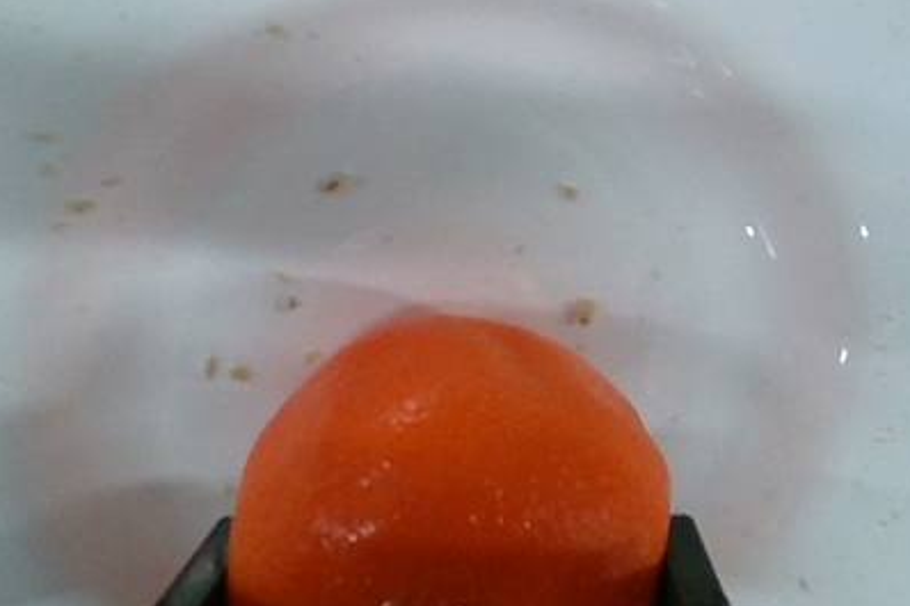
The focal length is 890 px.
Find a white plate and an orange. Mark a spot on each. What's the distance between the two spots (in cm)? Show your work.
White plate: pixel (458, 3), depth ≈ 14.9 cm
Orange: pixel (446, 506), depth ≈ 11.7 cm
Offset across the image ≈ 7.4 cm
Depth offset = 14.9 - 11.7 = 3.2 cm
Distance = sqrt(offset across the image^2 + depth offset^2) = sqrt(7.4^2 + 3.2^2) = 8.1 cm
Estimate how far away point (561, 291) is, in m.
0.179
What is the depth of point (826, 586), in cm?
19.7
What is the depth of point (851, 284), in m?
0.181
